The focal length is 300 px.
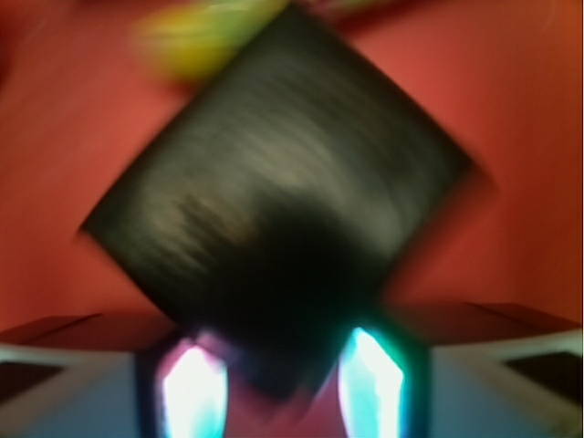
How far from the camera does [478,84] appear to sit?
6.5cm

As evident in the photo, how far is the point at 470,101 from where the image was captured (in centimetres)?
6.6

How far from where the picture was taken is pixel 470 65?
65mm

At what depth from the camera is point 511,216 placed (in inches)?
2.64

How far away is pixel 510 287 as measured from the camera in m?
0.067

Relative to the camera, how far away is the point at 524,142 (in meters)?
0.066
